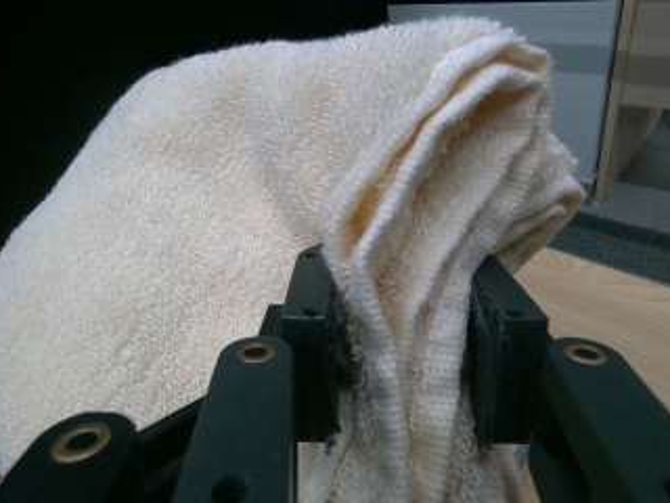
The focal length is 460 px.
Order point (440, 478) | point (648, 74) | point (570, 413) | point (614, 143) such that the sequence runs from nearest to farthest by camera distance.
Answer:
point (570, 413), point (440, 478), point (648, 74), point (614, 143)

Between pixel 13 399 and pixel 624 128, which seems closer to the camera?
pixel 13 399

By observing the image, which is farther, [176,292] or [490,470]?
[176,292]

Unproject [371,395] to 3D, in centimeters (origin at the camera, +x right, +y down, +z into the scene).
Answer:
(0.7, 2.6, 8.2)

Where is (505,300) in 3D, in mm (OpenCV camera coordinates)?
(30, 9, 78)

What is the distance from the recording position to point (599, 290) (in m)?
0.416

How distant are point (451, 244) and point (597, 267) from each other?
16.72 inches

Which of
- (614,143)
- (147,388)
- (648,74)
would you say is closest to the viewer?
(147,388)

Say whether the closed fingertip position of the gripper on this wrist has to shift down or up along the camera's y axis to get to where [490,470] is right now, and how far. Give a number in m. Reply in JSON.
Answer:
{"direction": "down", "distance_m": 0.034}

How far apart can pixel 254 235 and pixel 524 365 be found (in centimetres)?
6.8

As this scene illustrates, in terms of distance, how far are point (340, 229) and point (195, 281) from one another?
44 millimetres

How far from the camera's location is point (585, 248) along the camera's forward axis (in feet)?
4.226

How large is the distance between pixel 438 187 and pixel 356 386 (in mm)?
42

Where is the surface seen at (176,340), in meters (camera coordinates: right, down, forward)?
(-0.036, 0.020, 0.104)

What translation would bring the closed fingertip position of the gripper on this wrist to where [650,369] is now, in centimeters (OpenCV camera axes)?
(23.5, 8.5, 23.4)

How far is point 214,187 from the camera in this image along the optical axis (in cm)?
12.3

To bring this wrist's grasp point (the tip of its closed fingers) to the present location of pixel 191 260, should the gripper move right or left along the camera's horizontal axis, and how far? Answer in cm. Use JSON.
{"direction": "left", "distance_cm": 4.9}

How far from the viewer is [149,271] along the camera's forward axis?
11.6 centimetres

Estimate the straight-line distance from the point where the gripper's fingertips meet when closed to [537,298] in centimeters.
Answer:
36.4

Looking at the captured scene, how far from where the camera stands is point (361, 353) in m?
0.084

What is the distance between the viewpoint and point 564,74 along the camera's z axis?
1.226 metres

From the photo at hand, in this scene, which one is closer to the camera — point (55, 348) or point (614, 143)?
point (55, 348)

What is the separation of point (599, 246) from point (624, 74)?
463mm

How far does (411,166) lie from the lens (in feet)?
0.269

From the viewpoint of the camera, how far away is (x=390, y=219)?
0.266 ft

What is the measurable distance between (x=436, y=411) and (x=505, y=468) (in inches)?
0.77

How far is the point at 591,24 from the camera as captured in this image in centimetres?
110.8
